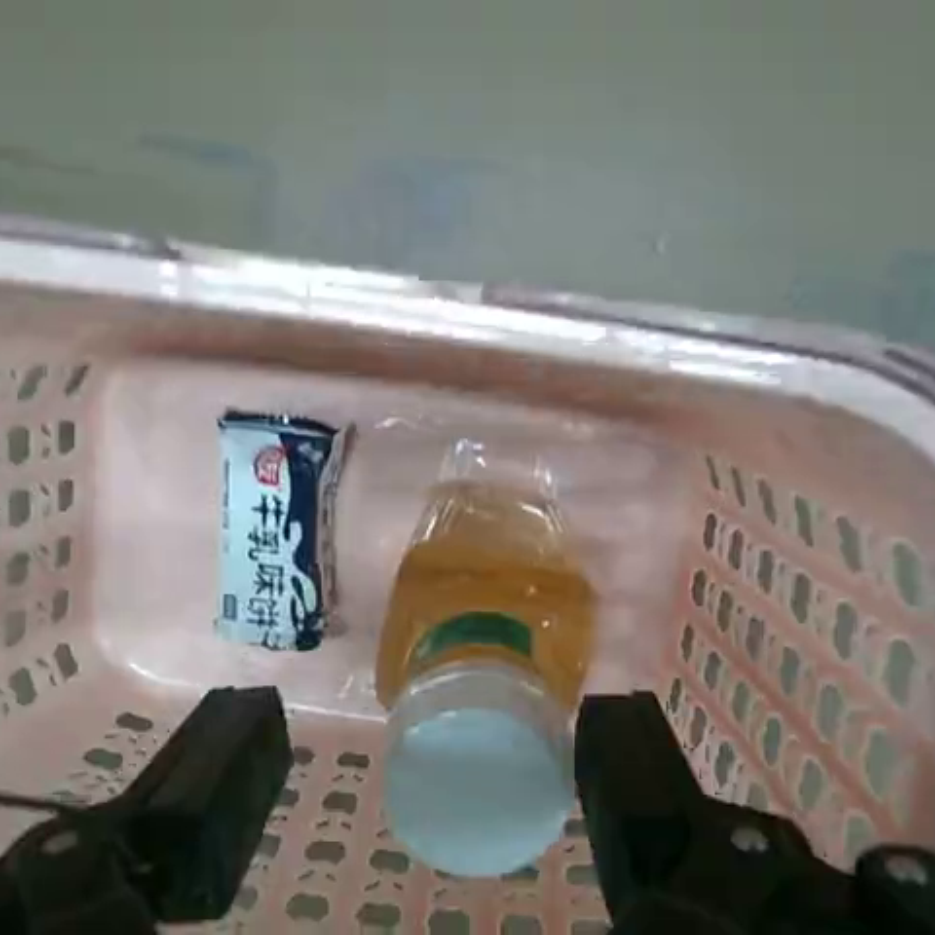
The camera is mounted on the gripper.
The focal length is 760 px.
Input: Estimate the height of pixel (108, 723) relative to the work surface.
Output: 3.2cm
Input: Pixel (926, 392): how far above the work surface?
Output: 17.2cm
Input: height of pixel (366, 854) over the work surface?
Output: 7.2cm
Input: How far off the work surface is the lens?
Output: 29.8cm
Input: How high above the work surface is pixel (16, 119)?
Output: 0.0cm
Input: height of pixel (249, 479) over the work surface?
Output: 2.5cm
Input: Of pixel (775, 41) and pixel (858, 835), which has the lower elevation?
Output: pixel (775, 41)
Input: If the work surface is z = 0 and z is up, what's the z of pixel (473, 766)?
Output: 16.7cm
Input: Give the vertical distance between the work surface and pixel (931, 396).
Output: 17.2cm
